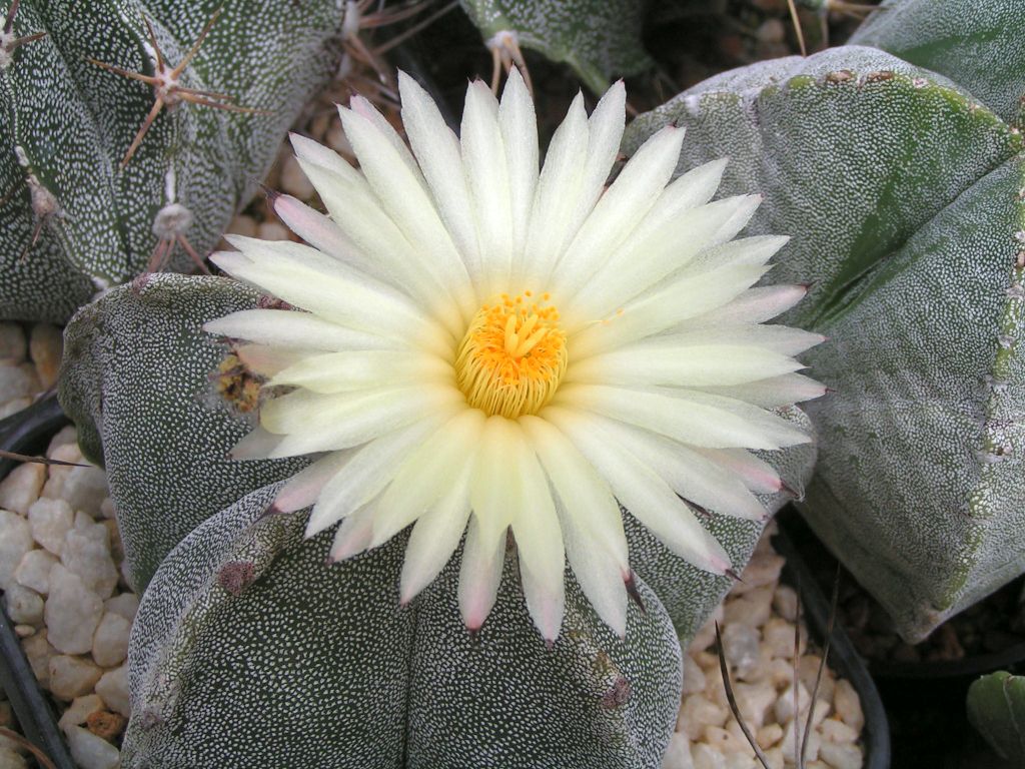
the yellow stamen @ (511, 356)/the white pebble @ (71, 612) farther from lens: the white pebble
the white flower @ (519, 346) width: 6.1 centimeters
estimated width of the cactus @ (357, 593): 8.0 centimeters
